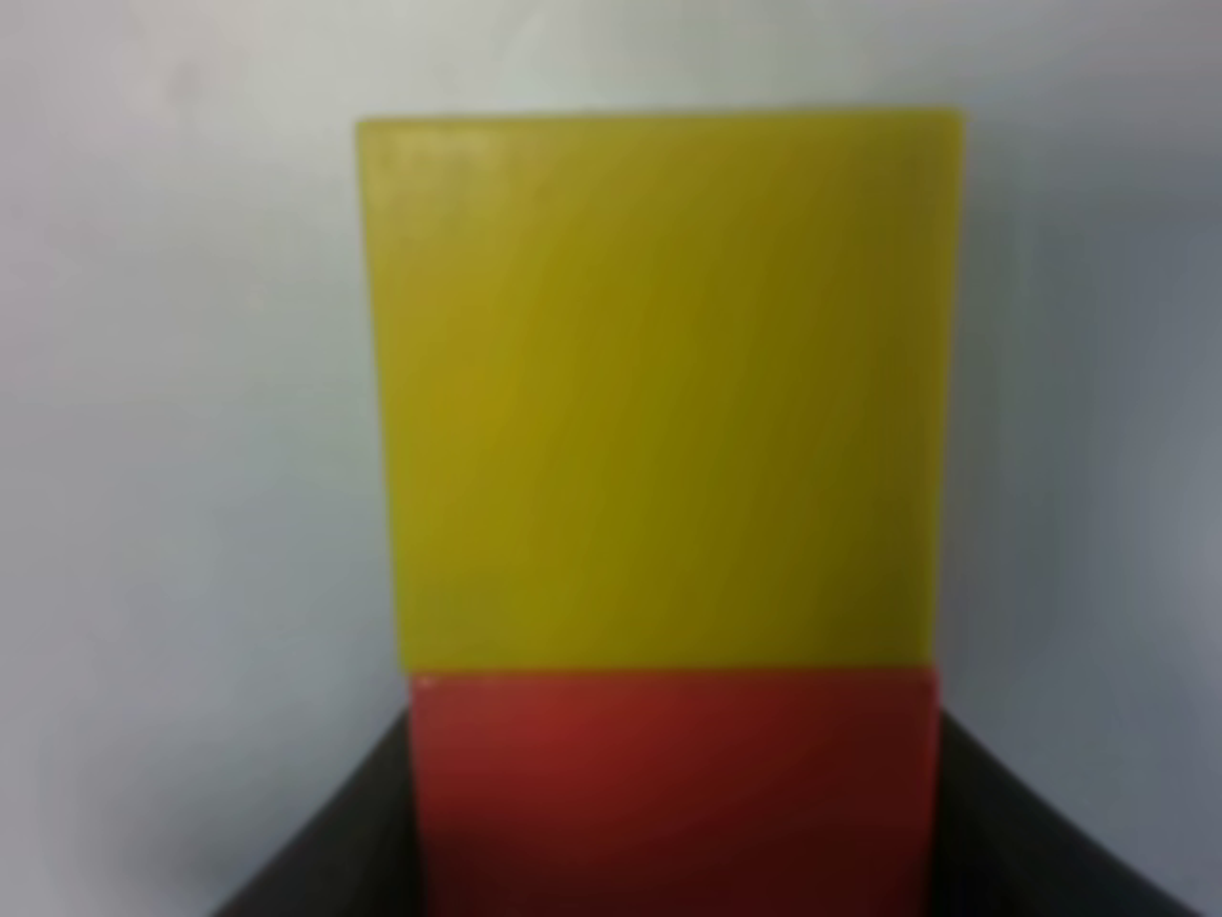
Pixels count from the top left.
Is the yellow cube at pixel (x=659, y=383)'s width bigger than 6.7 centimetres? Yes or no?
No
